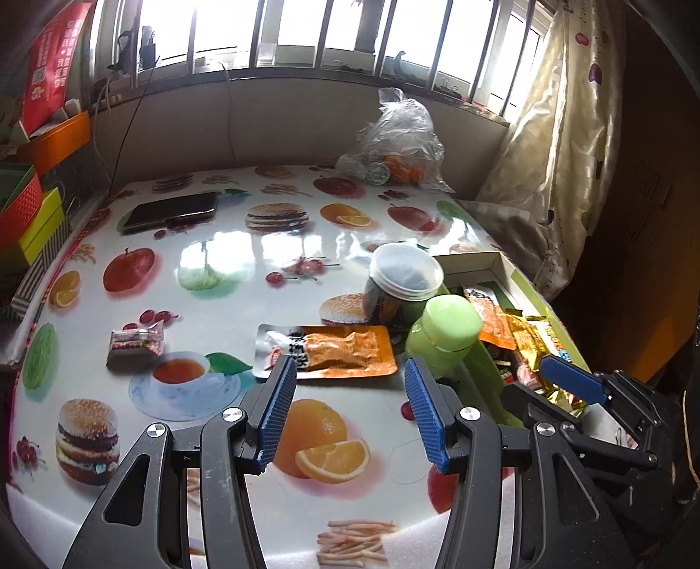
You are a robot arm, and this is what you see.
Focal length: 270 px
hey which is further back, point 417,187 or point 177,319 point 417,187
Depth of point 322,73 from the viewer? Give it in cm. roughly 42.9 centimeters
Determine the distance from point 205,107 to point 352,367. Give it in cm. roughly 56.9 centimeters
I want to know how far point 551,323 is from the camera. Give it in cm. roughly 27.1 centimeters
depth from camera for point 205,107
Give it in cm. roughly 40.1 centimeters
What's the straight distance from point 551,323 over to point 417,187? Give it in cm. roughly 39.2 centimeters
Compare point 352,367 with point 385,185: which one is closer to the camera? point 352,367
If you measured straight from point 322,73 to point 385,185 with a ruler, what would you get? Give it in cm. roughly 29.3 centimeters
